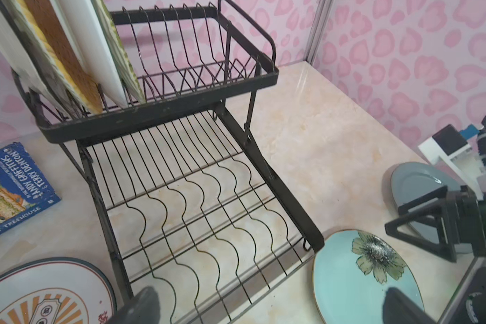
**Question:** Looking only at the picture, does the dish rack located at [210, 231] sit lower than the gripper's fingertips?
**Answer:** No.

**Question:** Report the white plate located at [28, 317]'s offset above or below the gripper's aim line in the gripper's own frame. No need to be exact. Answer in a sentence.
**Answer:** For the arm to point straight at the white plate located at [28, 317], its up/down shift in the gripper's own frame is 223 millimetres down.

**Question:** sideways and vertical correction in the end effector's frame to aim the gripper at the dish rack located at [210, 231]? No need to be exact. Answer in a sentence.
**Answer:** Aligning the claw with the dish rack located at [210, 231] in the gripper frame takes 100 millimetres to the left and 202 millimetres down.

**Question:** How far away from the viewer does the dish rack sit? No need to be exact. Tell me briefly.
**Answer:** 427 millimetres or so.

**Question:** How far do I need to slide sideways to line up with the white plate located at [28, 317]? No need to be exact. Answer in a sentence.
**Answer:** It's 319 millimetres to the left.

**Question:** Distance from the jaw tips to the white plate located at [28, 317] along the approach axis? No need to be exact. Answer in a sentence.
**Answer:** The white plate located at [28, 317] is 139 millimetres ahead.

